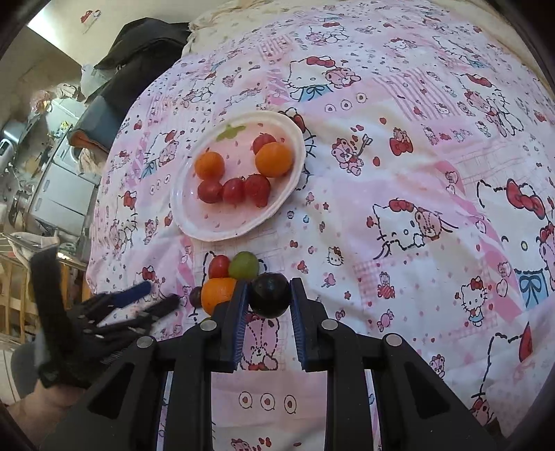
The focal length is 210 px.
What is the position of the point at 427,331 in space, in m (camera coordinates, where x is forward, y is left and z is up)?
(0.121, -0.126, -0.080)

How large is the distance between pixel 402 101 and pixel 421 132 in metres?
0.052

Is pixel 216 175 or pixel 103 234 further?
pixel 103 234

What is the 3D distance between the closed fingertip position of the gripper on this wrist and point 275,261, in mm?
86

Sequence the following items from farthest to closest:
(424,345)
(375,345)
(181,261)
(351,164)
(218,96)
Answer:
(218,96)
(181,261)
(351,164)
(424,345)
(375,345)

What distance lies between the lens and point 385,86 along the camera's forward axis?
0.197 metres

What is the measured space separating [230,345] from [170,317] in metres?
0.216

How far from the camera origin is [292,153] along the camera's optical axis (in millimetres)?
238

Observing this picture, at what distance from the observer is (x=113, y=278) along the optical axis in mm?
292

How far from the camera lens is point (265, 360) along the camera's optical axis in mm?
166

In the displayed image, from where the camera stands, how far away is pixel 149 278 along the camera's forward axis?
0.273 m

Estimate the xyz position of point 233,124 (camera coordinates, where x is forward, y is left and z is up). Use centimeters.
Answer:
(29.9, 5.5, 16.4)

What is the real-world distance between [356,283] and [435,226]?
0.084m

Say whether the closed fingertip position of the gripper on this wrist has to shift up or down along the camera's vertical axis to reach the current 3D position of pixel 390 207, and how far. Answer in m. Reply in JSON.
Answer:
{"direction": "up", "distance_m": 0.057}

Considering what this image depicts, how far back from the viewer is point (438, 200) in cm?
14.8

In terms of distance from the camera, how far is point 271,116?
266mm

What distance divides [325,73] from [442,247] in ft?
0.951

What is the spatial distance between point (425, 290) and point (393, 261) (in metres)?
0.038

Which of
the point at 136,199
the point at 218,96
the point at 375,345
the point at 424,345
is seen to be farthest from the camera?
the point at 218,96

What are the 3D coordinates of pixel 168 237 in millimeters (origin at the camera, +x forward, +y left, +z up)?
(283, 144, -10)

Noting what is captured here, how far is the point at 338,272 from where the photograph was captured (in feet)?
0.577

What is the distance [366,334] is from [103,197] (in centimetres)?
55.2

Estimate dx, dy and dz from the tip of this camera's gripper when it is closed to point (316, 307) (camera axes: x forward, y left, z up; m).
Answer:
(-0.039, -0.020, 0.002)

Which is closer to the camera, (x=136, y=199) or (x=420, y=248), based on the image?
(x=420, y=248)

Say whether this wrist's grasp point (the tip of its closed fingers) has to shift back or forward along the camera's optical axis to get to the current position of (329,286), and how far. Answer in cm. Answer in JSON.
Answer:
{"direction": "forward", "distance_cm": 4.5}

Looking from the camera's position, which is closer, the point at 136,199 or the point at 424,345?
the point at 424,345

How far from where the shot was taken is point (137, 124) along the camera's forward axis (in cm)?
42.9
